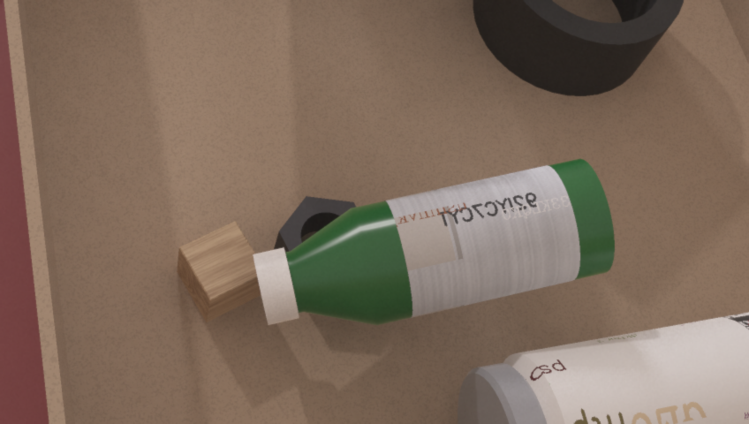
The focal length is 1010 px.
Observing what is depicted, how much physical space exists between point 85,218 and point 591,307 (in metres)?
0.243

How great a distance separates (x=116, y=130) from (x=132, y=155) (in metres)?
0.016

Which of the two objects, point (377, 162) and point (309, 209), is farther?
point (377, 162)

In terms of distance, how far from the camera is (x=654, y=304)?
19.69 inches

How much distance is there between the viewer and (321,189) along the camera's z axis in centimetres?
49.0

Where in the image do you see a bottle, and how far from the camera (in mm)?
(445, 248), 404 mm

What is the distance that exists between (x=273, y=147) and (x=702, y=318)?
228 mm

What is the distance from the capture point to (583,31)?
50.6 cm

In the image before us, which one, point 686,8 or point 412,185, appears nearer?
point 412,185

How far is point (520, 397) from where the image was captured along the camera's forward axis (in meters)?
0.392

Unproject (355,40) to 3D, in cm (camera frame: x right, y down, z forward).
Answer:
(-1.0, -9.1, 53.4)

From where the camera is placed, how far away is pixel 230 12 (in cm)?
52.5

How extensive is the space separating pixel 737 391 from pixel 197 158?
0.262 meters

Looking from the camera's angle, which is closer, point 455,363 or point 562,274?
point 562,274

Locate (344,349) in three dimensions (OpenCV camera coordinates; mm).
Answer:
(-14, 62, 456)

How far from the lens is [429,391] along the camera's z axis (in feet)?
1.495

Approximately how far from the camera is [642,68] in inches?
22.29

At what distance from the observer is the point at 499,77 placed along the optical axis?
54.3 centimetres
